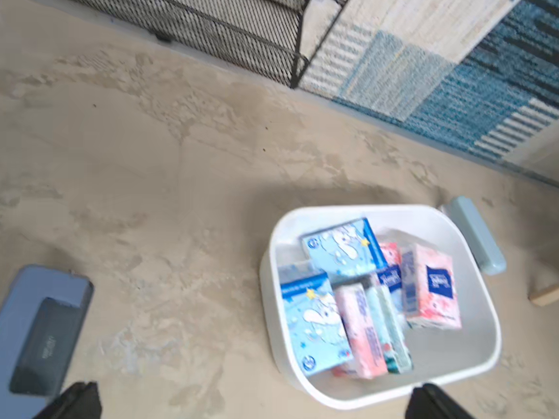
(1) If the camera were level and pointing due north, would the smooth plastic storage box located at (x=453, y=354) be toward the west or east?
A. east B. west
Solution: A
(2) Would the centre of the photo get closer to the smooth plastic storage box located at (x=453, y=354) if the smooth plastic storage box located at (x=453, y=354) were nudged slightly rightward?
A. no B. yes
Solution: A
